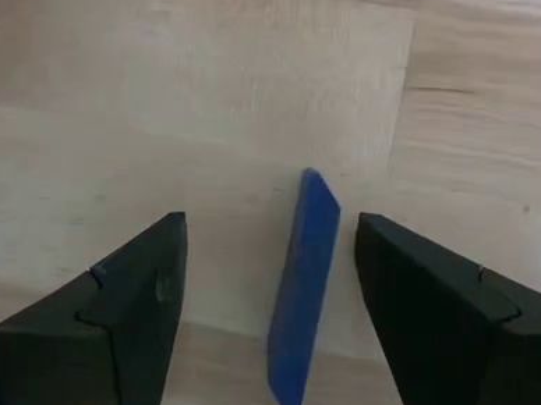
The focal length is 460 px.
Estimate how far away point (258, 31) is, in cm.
10.7
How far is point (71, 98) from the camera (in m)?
0.112
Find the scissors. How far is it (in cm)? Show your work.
Position in the image: (303, 279)
Endpoints: (278, 286), (324, 295)
Apparent size = √((324 − 278)² + (295 − 286)²) = 47 px
Real size ≈ 1.1 cm
Depth = focal length × real size ÷ apparent size = 460 × 1.1 ÷ 47 = 10.8 cm
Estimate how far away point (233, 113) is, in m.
0.108
